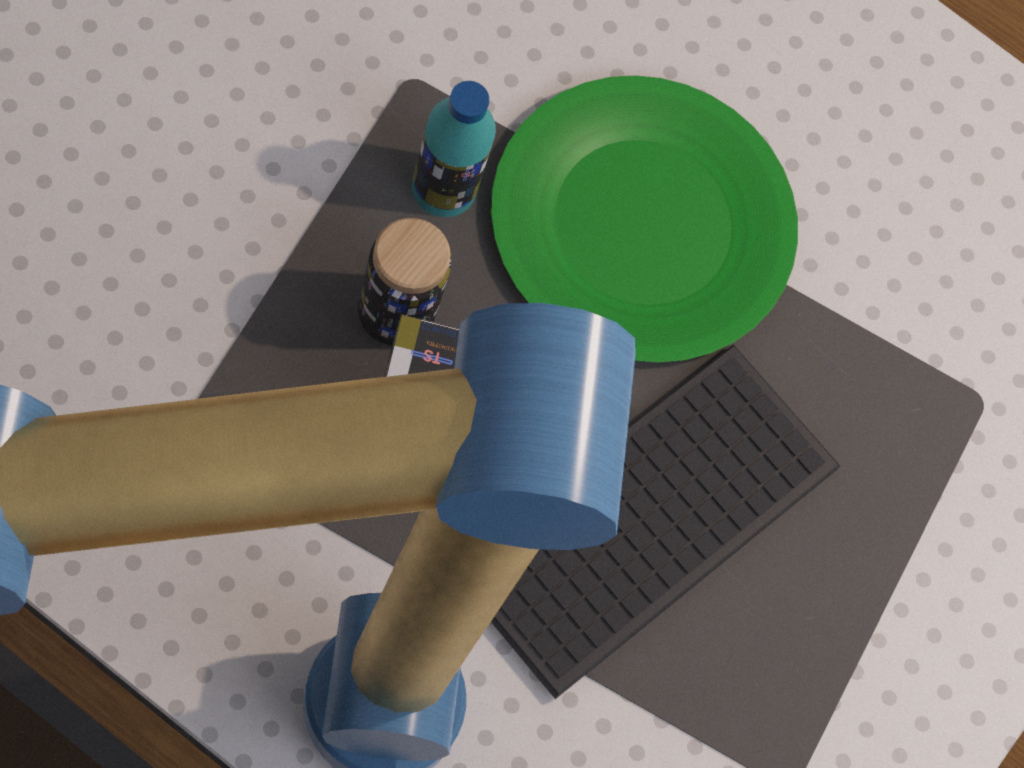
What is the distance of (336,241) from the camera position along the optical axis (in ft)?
6.44

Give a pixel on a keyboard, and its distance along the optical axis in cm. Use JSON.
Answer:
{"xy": [669, 520], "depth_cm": 190.8}

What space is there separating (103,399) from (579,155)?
1.443ft

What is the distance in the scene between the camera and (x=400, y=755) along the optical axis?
176.2 centimetres

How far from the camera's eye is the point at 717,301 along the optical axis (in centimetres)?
198.4

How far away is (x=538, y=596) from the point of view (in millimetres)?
1868

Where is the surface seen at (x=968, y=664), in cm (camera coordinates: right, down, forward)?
(35.9, 22.0, 192.2)

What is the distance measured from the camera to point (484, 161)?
6.267 ft

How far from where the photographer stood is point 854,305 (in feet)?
6.61

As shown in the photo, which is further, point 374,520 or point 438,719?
point 374,520

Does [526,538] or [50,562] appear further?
[50,562]

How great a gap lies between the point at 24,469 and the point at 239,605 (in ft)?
2.14

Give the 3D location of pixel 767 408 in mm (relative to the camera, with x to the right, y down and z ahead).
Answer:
(204, 20, 1950)

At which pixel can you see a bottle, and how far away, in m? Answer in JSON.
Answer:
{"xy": [454, 151], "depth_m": 1.875}

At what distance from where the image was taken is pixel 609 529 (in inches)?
47.89

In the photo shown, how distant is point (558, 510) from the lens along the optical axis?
3.929 feet

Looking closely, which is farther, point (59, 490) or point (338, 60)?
point (338, 60)

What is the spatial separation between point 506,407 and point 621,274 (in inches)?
31.54

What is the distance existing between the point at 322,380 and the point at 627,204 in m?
0.30
